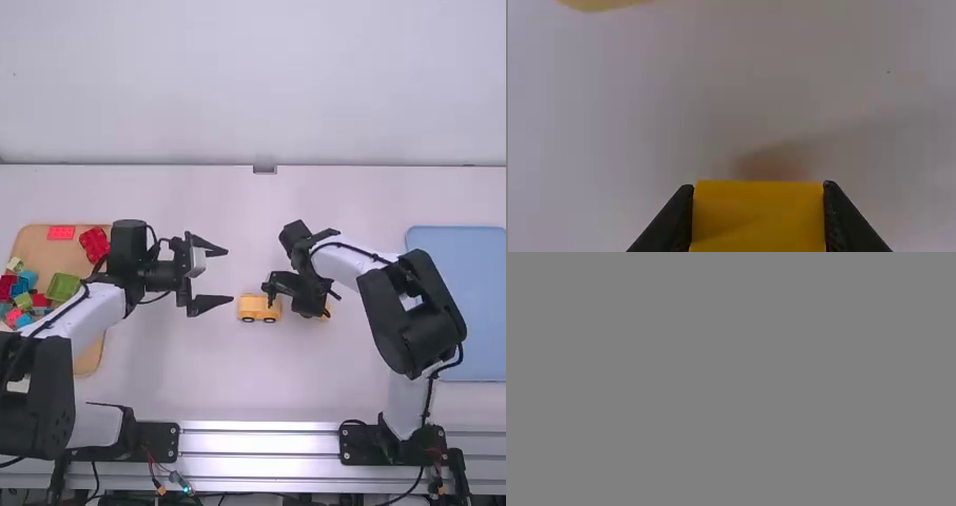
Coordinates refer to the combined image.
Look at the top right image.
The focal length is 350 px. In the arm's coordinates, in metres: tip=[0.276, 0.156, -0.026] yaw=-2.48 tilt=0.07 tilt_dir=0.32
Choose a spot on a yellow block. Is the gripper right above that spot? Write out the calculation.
Yellow block: at (758, 236)
Where the gripper would land: (756, 203)
Offset right in the image: about 0.001 m
Offset up in the image: about 0.002 m
Image right, in the arm's axes = (cos(yaw), sin(yaw)) = (cos(-2.48), sin(-2.48)) = (-0.789, -0.614)
Image up, in the arm's axes = (-sin(yaw), cos(yaw)) = (0.614, -0.789)
Move = offset right * image right + offset up * image up = 0.001 * (-0.789, -0.614) + 0.002 * (0.614, -0.789) = (0.000, -0.002) m
New position = tip + move = (0.276, 0.156) + (0.000, -0.002) = (0.276, 0.154) m
Length of the move = sqrt(0.000^2 + (-0.002)^2) = 0.002 m
Lined up (within 0.02 m)? 0.002 < 0.02, so yes
